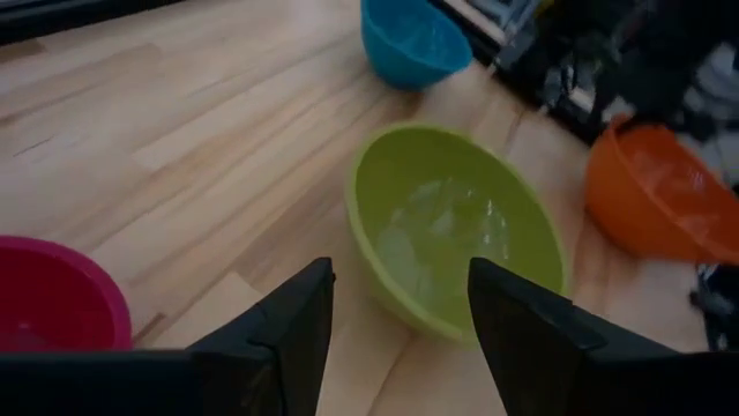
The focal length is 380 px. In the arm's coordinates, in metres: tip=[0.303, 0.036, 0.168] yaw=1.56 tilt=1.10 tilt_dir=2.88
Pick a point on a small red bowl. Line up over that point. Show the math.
Small red bowl: at (62, 302)
Spot straight below the gripper: (268, 402)
Offset right in the image ≈ -0.118 m
Offset up in the image ≈ 0.032 m
Image right, in the arm's axes = (cos(yaw), sin(yaw)) = (cos(1.56), sin(1.56)) = (0.011, 1.000)
Image up, in the arm's axes = (-sin(yaw), cos(yaw)) = (-1.000, 0.011)
Move = offset right * image right + offset up * image up = -0.118 * (0.011, 1.000) + 0.032 * (-1.000, 0.011) = (-0.033, -0.118) m
Target = tip + move = (0.303, 0.036) + (-0.033, -0.118) = (0.270, -0.082) m
Distance to move = sqrt((-0.033)^2 + (-0.118)^2) = 0.123 m
Already lined up (within 0.02 m)? 0.123 >= 0.02, so no
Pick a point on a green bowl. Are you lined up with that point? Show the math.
Green bowl: at (445, 208)
Spot straight below the gripper: (268, 402)
Offset right in the image ≈ 0.126 m
Offset up in the image ≈ 0.168 m
Image right, in the arm's axes = (cos(yaw), sin(yaw)) = (cos(1.56), sin(1.56)) = (0.011, 1.000)
Image up, in the arm's axes = (-sin(yaw), cos(yaw)) = (-1.000, 0.011)
Move = offset right * image right + offset up * image up = 0.126 * (0.011, 1.000) + 0.168 * (-1.000, 0.011) = (-0.167, 0.128) m
Target = tip + move = (0.303, 0.036) + (-0.167, 0.128) = (0.136, 0.164) m
Distance to move = sqrt((-0.167)^2 + 0.128^2) = 0.210 m
Lined up (within 0.02 m)? 0.210 >= 0.02, so no
